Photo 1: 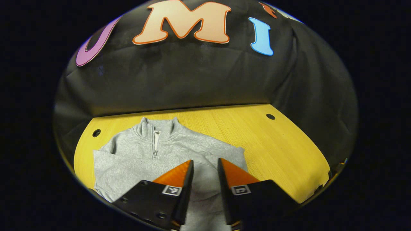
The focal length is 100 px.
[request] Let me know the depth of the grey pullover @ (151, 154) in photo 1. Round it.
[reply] The depth is 24 cm.
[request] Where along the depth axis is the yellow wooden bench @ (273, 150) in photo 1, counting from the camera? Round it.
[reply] Approximately 29 cm.
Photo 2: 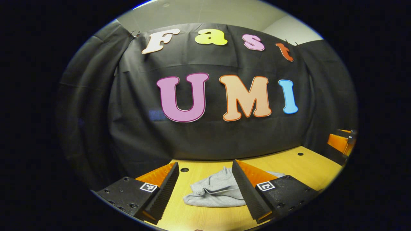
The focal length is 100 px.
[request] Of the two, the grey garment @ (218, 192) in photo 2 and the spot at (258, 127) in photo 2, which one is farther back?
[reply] The spot at (258, 127) in photo 2 is more distant.
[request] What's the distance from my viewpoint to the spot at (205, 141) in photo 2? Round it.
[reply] The depth is 59 cm.
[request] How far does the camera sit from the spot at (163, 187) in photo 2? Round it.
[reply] Approximately 7 cm.
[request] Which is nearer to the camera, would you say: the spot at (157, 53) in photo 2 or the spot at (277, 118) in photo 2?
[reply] Going with the spot at (157, 53) in photo 2.
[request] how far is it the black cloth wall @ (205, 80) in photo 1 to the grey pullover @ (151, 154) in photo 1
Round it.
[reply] I get 37 cm.
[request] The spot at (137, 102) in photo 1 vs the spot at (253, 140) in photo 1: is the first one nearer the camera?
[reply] no
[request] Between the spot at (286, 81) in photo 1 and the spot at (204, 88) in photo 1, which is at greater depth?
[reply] The farther one is the spot at (286, 81) in photo 1.
